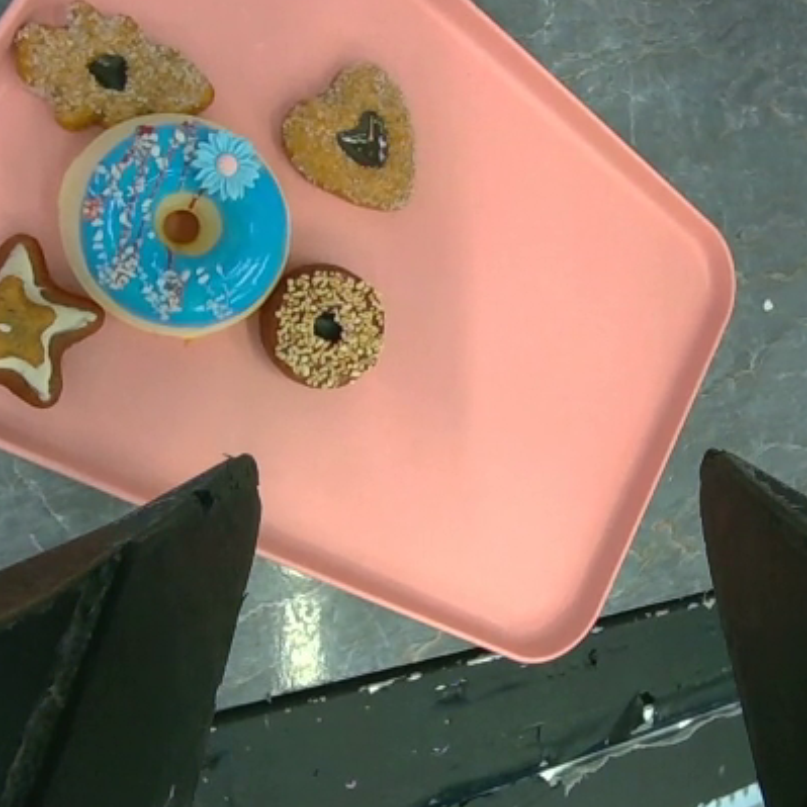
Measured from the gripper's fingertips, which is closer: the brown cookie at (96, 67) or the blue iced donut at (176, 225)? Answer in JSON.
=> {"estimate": "blue iced donut"}
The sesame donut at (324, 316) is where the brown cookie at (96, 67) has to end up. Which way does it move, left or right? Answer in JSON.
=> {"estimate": "right"}
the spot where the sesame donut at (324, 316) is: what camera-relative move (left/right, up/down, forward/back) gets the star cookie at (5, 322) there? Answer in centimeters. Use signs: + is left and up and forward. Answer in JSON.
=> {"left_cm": -8.3, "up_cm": 0.5, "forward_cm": 5.3}
